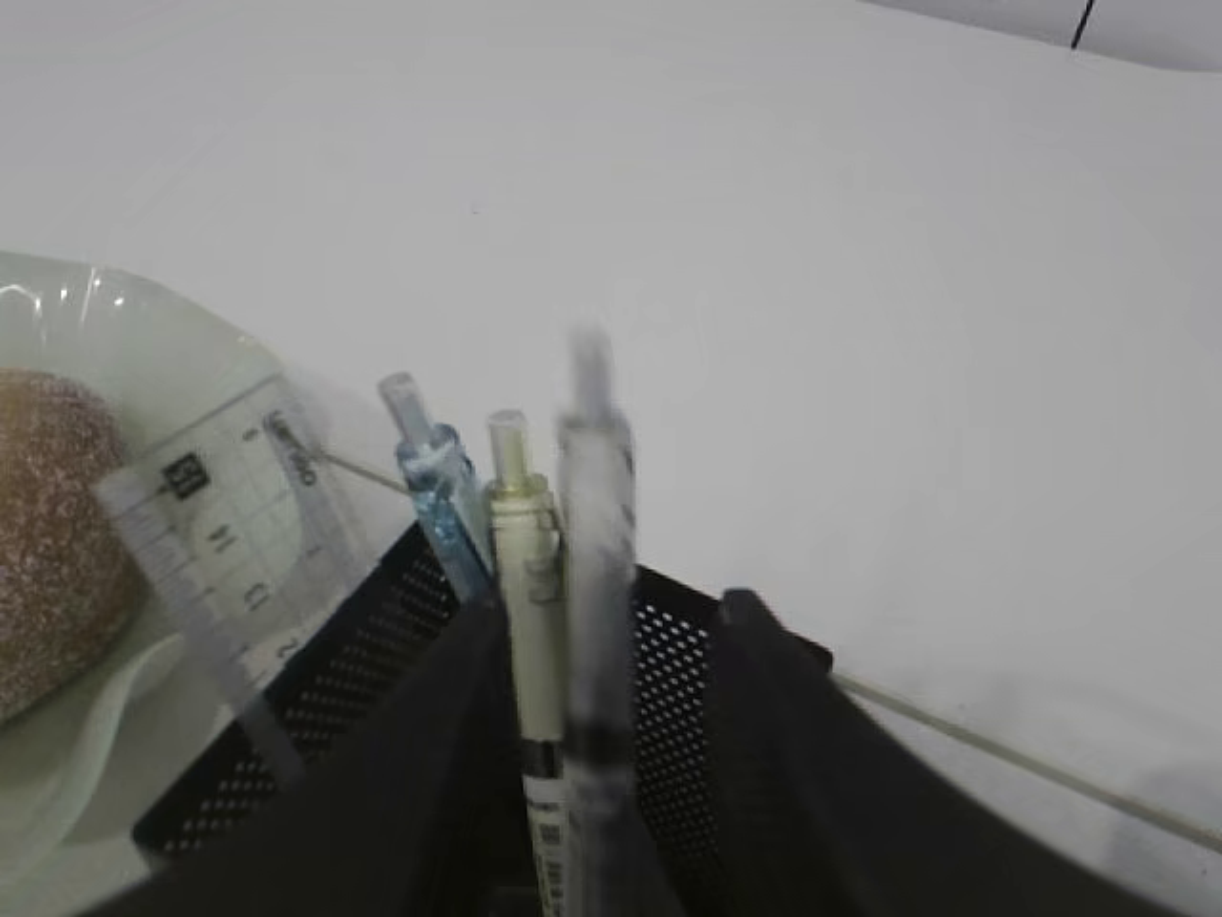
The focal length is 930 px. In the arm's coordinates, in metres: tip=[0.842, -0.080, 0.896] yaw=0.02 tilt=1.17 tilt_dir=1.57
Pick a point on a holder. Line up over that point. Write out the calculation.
Holder: at (673, 660)
Spot straight below the gripper: (563, 915)
Offset right in the picture ≈ 0.014 m
Offset up in the picture ≈ 0.015 m
Picture right, in the arm's axes = (cos(yaw), sin(yaw)) = (cos(0.02), sin(0.02)) = (1.000, 0.020)
Picture up, in the arm's axes = (-sin(yaw), cos(yaw)) = (-0.020, 1.000)
Move = offset right * picture right + offset up * picture up = 0.014 * (1.000, 0.020) + 0.015 * (-0.020, 1.000) = (0.014, 0.015) m
New position = tip + move = (0.842, -0.080) + (0.014, 0.015) = (0.856, -0.065) m
Length of the move = sqrt(0.014^2 + 0.015^2) = 0.021 m
Lined up to begin with (within 0.02 m)? 0.021 >= 0.02, so no
